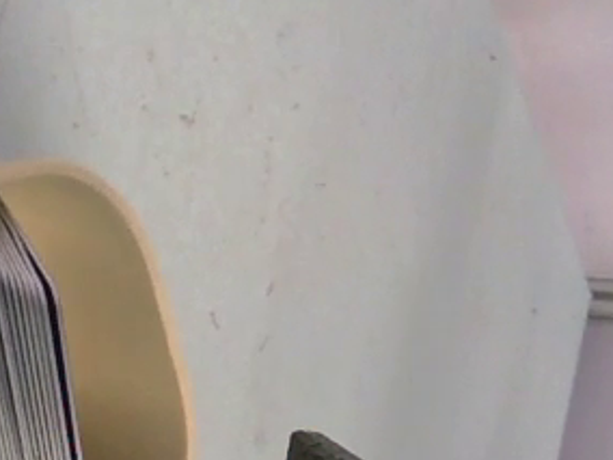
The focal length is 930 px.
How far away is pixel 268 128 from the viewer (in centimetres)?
31.6

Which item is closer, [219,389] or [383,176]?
[219,389]

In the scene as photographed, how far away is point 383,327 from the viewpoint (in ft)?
1.381

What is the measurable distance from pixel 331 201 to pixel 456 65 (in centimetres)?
14.6

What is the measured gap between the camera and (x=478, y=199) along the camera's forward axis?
1.739 ft

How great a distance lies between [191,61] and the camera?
27.2 cm

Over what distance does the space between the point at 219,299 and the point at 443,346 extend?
0.228 meters

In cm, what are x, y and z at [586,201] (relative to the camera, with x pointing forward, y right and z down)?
(73.3, 19.1, -1.6)

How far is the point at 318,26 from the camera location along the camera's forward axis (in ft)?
1.128

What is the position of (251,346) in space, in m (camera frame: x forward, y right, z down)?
(0.314, -0.019, 0.039)

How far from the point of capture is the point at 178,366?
191 mm

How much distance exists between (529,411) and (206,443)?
0.432 meters

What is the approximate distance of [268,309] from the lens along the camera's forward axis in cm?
32.3

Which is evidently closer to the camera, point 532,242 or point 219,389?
point 219,389

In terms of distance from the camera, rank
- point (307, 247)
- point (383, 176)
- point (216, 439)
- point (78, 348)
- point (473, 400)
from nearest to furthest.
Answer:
point (78, 348), point (216, 439), point (307, 247), point (383, 176), point (473, 400)

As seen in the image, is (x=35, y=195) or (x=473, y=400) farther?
(x=473, y=400)

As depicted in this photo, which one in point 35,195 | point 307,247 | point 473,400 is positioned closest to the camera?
point 35,195

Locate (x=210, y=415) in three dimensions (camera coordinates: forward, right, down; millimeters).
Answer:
(291, -30, 58)

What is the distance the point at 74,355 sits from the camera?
195mm

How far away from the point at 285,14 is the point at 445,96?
0.165 metres

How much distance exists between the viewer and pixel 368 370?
1.338 feet

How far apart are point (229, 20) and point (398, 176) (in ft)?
0.496
